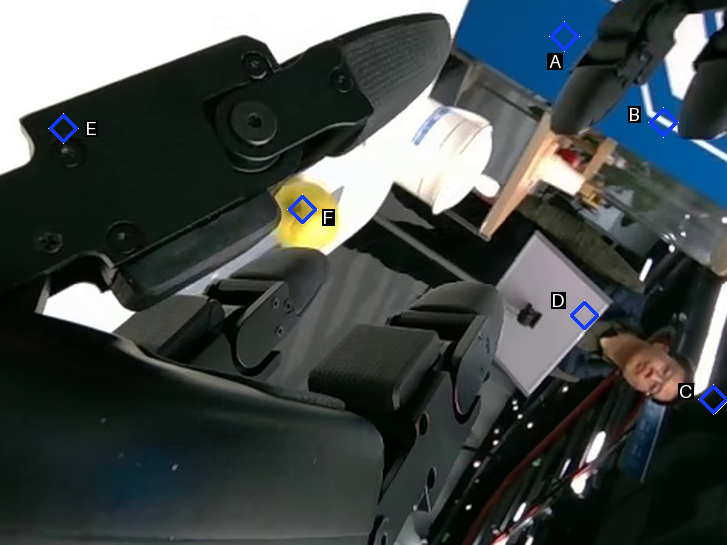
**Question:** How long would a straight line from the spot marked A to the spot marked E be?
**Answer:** 1.212 metres

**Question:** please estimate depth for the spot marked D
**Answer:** 1.556 metres

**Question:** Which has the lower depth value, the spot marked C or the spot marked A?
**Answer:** the spot marked A

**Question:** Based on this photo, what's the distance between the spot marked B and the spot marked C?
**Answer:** 4.259 metres

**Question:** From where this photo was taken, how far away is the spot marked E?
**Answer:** 0.072 metres

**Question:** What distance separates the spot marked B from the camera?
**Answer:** 1.105 metres

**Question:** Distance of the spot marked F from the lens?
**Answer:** 0.502 metres

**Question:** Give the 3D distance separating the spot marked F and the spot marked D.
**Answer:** 1.237 metres

